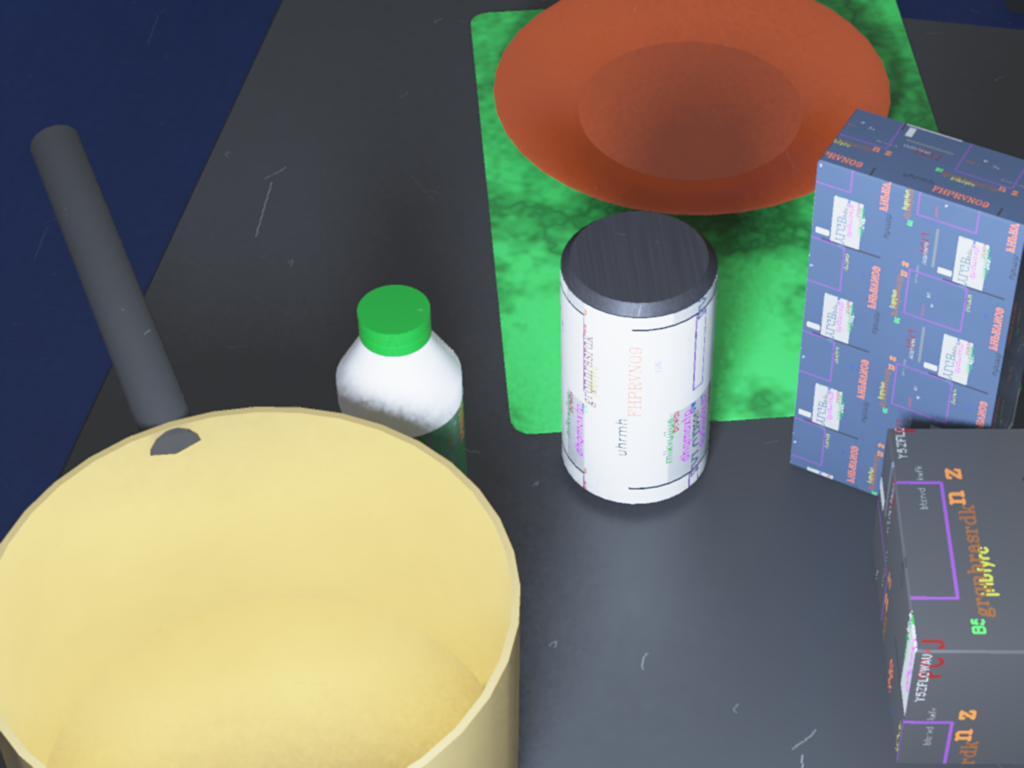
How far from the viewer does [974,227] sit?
0.90 meters

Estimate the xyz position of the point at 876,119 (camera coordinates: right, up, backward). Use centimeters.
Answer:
(14.8, 10.7, -93.1)

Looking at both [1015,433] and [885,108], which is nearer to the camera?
[1015,433]

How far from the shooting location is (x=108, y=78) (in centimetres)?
228.0

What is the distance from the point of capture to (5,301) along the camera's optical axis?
6.724 feet

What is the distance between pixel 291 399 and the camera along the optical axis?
107.6cm

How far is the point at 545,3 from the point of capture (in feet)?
4.25

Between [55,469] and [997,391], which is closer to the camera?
[997,391]

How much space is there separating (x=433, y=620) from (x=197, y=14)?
1.50 meters

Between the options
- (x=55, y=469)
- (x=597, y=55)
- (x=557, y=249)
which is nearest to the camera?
(x=557, y=249)

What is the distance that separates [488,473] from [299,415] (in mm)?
153

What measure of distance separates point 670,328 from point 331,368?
21.1cm

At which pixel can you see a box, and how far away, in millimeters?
[907, 295], 936 millimeters

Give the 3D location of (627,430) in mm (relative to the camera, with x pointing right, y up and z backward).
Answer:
(50, -20, -984)

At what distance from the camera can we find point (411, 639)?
96.7 cm

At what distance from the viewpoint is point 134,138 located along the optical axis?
7.254 ft

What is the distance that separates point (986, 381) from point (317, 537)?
28.5cm

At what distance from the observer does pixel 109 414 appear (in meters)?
1.07
